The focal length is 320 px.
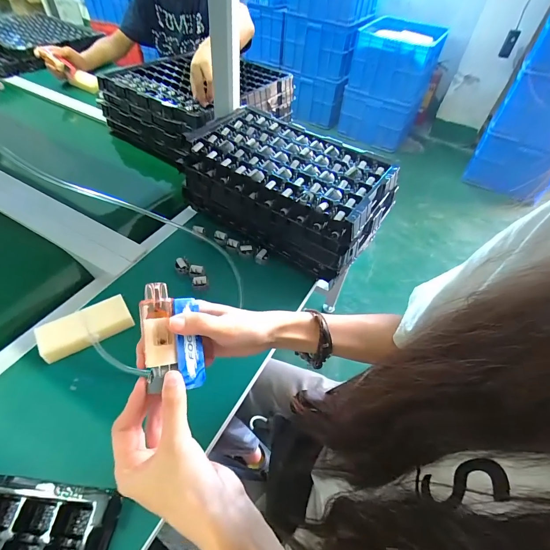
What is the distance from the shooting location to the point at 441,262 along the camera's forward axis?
1.69m

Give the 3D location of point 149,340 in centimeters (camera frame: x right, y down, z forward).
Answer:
(-10.4, 5.4, 26.7)

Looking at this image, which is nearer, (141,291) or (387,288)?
(141,291)

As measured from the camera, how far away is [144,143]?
2.663ft

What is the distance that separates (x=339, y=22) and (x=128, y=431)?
1.84m

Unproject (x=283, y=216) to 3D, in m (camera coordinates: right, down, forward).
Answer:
(0.013, -0.096, 0.528)

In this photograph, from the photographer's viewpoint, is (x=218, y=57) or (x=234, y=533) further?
(x=218, y=57)

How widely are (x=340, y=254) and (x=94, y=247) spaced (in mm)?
446

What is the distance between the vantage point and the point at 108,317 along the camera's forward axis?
18.62 inches

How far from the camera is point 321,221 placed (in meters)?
0.50

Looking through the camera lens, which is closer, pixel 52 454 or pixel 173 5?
pixel 52 454

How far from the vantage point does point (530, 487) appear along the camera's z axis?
0.588 ft

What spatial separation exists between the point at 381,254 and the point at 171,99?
1277mm

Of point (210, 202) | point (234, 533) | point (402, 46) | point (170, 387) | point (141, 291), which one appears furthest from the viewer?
point (402, 46)

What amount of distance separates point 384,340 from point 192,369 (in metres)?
0.24

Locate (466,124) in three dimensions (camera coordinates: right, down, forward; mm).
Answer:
(1236, -977, 2090)

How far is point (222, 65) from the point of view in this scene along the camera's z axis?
2.201ft

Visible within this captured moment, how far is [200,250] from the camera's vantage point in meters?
0.60

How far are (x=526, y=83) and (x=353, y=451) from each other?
195.4cm

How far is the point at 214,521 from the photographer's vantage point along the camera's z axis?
0.700 feet

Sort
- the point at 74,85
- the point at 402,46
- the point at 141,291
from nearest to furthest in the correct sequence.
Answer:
the point at 141,291, the point at 74,85, the point at 402,46

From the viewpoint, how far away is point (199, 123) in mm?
722

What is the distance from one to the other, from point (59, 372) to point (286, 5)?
1.17m
